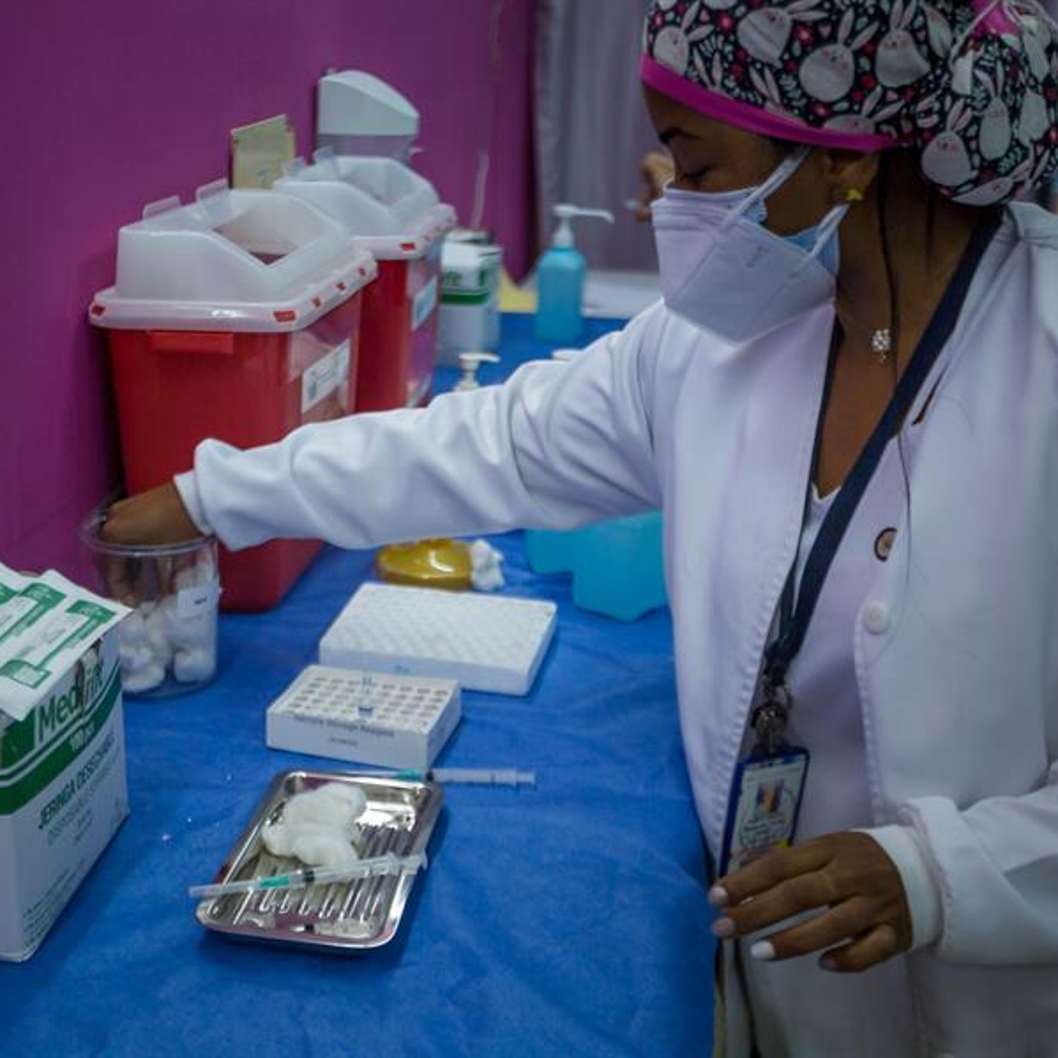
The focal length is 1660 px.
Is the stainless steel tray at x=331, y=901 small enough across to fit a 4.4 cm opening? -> No
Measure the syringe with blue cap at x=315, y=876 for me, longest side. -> 13.4 cm
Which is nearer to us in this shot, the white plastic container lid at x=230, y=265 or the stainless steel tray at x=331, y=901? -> The stainless steel tray
